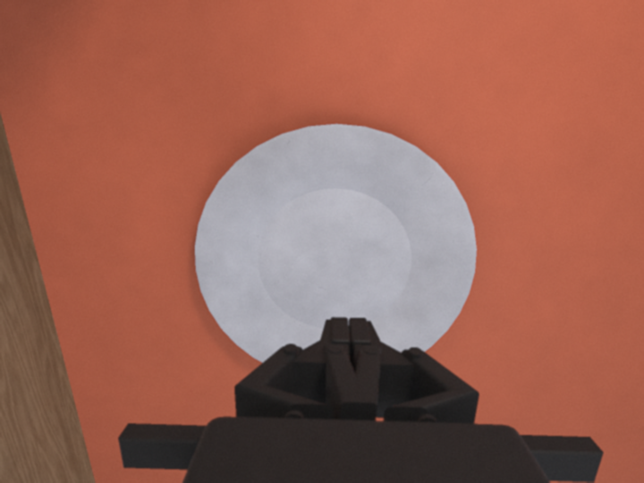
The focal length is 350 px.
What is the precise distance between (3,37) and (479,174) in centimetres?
35.7

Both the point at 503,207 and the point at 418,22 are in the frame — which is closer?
the point at 418,22

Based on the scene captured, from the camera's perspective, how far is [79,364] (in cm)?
34.6

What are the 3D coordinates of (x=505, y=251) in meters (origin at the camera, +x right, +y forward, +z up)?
(0.154, 0.296, -0.009)

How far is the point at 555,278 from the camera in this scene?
0.304 metres

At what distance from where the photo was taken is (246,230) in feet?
0.931

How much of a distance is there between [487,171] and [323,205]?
0.426 ft

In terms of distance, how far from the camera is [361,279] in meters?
0.303

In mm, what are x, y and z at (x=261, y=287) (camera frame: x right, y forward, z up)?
(-53, 307, -40)

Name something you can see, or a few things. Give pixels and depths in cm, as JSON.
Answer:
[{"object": "plate", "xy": [334, 241], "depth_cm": 29.1}]

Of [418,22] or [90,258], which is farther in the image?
[90,258]

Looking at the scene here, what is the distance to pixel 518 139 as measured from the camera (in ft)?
0.865

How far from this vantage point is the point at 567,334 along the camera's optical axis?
32.4 centimetres

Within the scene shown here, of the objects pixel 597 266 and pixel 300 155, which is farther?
pixel 597 266

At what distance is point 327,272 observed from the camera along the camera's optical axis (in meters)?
0.301

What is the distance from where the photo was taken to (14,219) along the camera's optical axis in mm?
572

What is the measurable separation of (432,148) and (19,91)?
0.307 metres

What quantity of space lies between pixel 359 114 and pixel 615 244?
9.40 inches
